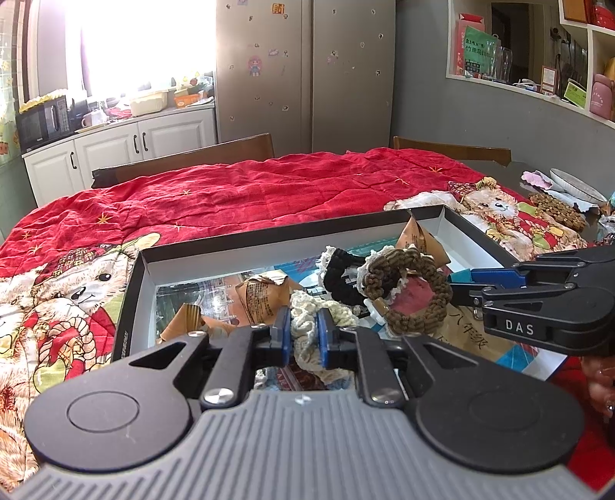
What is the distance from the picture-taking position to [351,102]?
1.31m

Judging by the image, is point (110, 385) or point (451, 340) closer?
point (110, 385)

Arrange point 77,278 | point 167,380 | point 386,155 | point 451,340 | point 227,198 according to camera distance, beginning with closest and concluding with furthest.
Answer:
point 167,380, point 451,340, point 77,278, point 227,198, point 386,155

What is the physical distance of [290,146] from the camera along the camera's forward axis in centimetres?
134.0

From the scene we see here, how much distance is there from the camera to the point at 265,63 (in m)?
1.10

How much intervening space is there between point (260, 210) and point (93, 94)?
210.5 centimetres

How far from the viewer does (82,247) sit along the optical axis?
0.28m

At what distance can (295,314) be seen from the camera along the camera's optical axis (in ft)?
0.46

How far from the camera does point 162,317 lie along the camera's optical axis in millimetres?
198

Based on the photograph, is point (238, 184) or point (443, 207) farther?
point (238, 184)

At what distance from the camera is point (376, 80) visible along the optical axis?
4.218 feet

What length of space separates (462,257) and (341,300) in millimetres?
156

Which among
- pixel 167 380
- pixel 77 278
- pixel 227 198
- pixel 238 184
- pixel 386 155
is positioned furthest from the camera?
pixel 386 155

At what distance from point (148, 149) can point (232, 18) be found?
885mm

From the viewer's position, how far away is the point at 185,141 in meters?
1.48

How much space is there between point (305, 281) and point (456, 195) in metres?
0.32

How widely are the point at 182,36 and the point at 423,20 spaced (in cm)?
154.8

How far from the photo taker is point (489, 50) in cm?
81.2

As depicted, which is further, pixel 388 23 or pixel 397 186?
pixel 388 23

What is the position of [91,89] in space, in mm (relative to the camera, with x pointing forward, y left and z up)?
(1418, 1555, 1132)

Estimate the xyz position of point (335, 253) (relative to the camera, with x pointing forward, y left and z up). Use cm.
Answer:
(22.0, -2.4, -0.7)

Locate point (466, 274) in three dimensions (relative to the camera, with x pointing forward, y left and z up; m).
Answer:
(0.219, -0.140, -0.026)

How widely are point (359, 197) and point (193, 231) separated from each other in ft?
0.74
